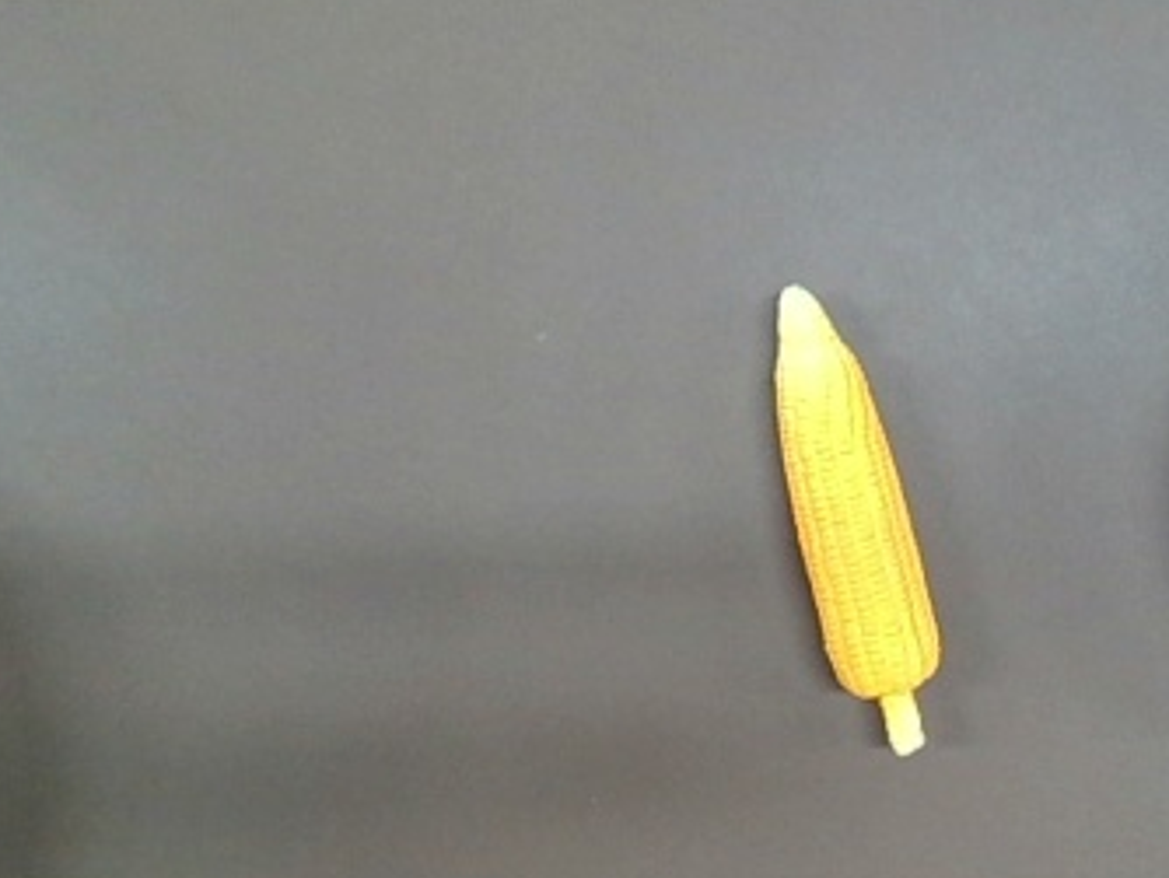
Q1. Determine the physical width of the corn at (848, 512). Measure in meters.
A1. around 0.046 meters

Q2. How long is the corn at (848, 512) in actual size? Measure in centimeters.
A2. around 20.9 centimeters

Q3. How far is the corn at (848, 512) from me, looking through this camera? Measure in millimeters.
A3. around 576 millimeters

